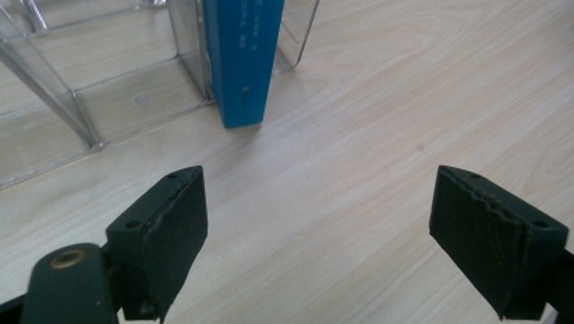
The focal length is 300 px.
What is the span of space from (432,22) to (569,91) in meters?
0.162

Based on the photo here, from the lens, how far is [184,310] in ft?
0.576

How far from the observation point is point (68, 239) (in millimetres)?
176

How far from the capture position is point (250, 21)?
0.135m

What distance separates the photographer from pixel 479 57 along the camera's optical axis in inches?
11.84

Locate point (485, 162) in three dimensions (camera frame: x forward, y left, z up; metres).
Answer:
(0.256, -0.170, 0.000)

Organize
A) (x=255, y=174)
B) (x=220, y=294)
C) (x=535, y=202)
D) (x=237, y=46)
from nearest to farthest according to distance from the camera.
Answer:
(x=237, y=46) < (x=220, y=294) < (x=255, y=174) < (x=535, y=202)

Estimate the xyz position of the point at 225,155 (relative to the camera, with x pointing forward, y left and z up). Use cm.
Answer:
(21.2, 4.3, 0.5)

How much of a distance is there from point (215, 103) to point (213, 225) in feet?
0.294

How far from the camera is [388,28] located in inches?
11.32

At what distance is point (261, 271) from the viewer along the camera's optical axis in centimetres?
19.1

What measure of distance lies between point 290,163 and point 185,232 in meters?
0.143

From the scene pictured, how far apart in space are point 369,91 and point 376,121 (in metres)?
0.029

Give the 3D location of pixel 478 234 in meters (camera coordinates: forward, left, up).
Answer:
(0.075, -0.048, -0.018)

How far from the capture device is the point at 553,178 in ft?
0.872

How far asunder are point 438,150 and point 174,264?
0.235 meters

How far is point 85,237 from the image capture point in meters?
0.178

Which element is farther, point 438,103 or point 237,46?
point 438,103

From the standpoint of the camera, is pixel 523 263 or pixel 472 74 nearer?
pixel 523 263

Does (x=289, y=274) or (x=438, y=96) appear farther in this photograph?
(x=438, y=96)

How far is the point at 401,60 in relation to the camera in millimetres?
276

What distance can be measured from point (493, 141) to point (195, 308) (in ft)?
0.902

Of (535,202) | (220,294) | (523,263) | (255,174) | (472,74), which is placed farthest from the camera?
(472,74)
